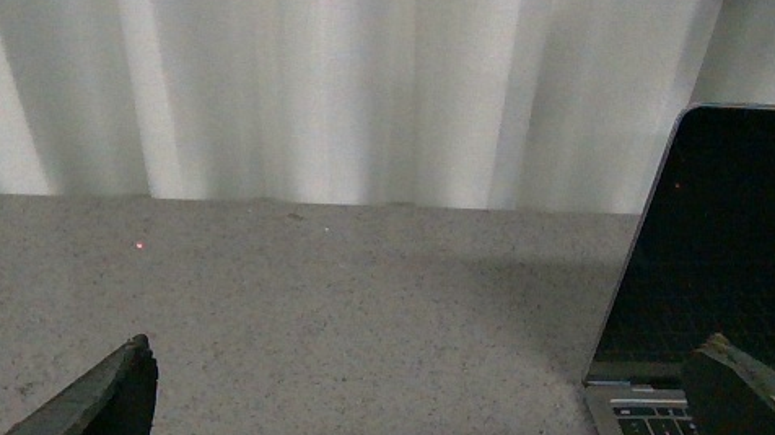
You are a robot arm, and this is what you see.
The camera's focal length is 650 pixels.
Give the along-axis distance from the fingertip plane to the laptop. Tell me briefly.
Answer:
Approximately 22.3 centimeters.
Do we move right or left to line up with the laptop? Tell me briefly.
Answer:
The laptop? right.
